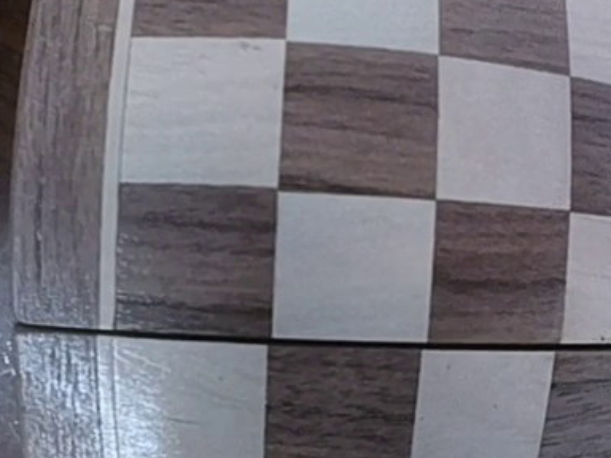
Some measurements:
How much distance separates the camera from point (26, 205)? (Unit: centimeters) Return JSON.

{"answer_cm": 9.9}

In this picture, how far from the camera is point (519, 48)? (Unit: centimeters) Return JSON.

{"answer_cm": 10.4}

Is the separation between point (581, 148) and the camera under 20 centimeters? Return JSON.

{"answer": true}

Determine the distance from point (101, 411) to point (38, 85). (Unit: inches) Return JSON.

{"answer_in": 2.7}

